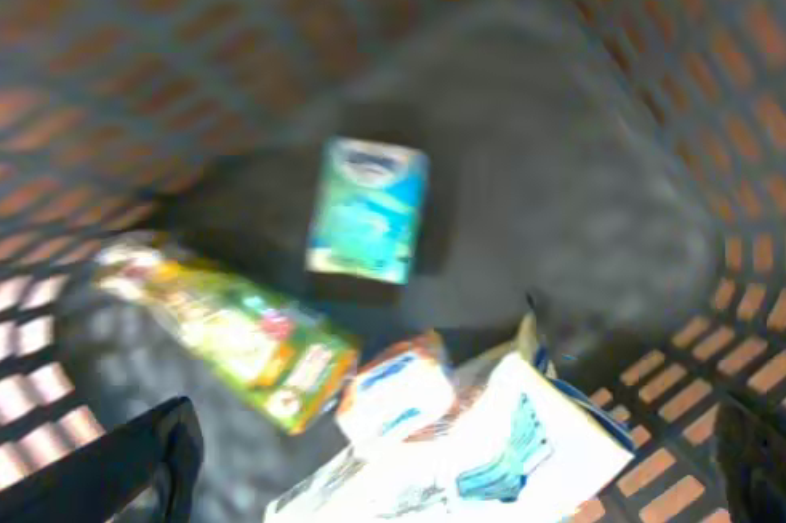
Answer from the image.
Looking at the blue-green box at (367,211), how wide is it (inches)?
2.6 in.
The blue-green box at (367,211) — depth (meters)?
0.315 m.
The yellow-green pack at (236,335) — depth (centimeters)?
28.9 cm.
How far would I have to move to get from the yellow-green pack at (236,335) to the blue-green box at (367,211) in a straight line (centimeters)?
10.2 cm.
